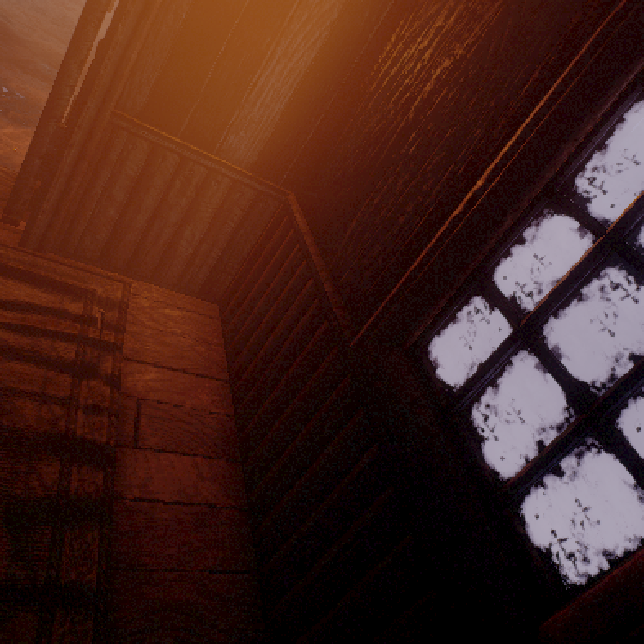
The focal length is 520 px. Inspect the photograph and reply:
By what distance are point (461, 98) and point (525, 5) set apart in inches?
15.0

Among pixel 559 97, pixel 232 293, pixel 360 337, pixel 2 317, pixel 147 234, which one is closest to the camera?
pixel 559 97

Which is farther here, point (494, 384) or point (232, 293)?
point (494, 384)

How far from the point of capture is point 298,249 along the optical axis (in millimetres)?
2609

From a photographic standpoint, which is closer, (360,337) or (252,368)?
(360,337)

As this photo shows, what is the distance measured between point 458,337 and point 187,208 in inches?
232

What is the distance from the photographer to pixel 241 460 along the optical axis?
2491mm

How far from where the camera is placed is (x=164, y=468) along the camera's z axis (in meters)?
2.24

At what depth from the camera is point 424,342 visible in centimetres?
178

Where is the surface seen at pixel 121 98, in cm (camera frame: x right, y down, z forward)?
(-94, -106, 241)

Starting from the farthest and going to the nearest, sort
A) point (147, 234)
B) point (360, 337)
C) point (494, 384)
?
point (494, 384) > point (147, 234) > point (360, 337)

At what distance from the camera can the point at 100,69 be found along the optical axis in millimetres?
2231

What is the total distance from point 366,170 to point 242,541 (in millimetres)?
1650

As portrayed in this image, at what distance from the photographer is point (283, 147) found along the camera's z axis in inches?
109

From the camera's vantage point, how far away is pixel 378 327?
1.83 metres

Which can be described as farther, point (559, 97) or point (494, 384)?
point (494, 384)

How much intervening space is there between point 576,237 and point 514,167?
1580 centimetres

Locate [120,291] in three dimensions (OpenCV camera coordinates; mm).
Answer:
(-1079, -177, 2859)

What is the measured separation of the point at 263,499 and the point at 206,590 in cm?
38

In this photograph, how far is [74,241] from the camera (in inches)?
110

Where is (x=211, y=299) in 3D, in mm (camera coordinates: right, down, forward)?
(-675, -152, 3267)

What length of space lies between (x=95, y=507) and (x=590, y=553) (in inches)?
200

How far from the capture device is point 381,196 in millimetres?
2187
